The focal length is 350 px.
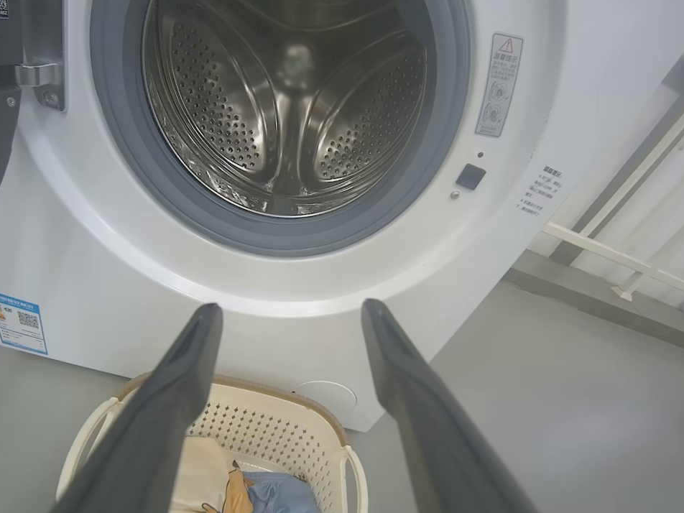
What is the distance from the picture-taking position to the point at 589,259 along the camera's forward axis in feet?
5.007

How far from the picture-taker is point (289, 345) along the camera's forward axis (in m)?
0.453

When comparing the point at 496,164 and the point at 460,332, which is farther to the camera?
the point at 460,332

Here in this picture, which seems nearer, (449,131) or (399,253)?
(449,131)

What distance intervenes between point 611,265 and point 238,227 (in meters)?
1.646

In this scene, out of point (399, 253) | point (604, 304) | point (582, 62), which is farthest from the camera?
point (604, 304)

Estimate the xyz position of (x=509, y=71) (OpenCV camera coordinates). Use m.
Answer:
(0.135, -0.150, 0.299)

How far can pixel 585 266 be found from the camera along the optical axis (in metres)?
1.543

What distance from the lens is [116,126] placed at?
0.295 metres

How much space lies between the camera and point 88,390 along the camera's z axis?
1.515 feet

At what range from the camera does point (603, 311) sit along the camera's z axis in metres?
1.436

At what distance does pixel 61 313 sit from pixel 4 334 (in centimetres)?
11.0

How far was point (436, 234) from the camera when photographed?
38.5cm

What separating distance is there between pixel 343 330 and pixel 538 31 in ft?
1.124

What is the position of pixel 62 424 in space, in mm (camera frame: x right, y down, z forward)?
(-358, 217, 418)

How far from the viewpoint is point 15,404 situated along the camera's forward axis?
40.8cm

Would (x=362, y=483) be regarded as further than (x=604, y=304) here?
No

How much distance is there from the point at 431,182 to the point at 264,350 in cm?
28.6

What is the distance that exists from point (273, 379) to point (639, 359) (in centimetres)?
135.5

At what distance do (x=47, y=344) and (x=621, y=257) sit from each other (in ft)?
5.690

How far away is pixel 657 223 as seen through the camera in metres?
1.355

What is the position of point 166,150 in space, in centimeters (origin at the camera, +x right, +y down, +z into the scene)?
(-17.5, -10.6, 33.8)

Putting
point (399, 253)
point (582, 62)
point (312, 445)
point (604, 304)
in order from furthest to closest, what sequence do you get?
point (604, 304)
point (312, 445)
point (399, 253)
point (582, 62)
